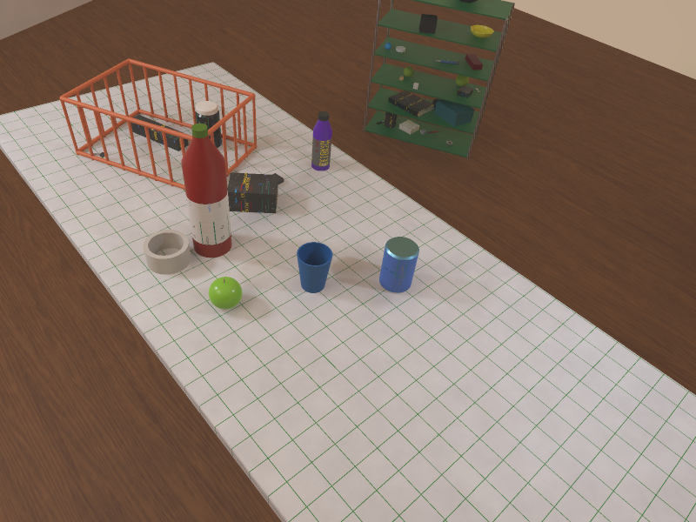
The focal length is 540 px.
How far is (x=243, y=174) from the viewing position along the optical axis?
1.376m

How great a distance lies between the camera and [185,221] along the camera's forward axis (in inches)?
51.89

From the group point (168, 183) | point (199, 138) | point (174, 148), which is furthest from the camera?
point (174, 148)

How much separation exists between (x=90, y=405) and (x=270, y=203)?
111.9 cm

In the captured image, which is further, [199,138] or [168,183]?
[168,183]

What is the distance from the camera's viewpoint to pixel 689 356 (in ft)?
7.592

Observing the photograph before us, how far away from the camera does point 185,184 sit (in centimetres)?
111.3

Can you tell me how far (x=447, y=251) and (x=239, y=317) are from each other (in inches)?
20.95

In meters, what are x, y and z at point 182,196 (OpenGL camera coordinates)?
(-0.428, 0.167, -1.388)

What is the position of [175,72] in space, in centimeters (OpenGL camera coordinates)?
(-48.5, 52.9, -151.1)

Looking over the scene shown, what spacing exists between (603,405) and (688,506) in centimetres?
20.5

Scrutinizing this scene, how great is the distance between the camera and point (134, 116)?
1.637 metres

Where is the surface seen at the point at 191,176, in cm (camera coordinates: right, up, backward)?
(-31.4, 17.1, -108.3)

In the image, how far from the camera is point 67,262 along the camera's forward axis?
7.839ft

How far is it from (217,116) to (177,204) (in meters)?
0.296

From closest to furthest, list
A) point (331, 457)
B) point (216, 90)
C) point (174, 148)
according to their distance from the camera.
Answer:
1. point (331, 457)
2. point (174, 148)
3. point (216, 90)

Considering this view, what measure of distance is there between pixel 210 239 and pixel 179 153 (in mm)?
451

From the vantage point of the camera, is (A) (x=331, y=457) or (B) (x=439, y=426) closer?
(A) (x=331, y=457)

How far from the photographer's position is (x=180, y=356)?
3.393 feet

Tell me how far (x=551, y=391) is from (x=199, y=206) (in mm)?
804

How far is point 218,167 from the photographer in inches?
42.90

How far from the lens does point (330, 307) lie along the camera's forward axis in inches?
45.57

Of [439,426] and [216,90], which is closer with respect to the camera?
[439,426]
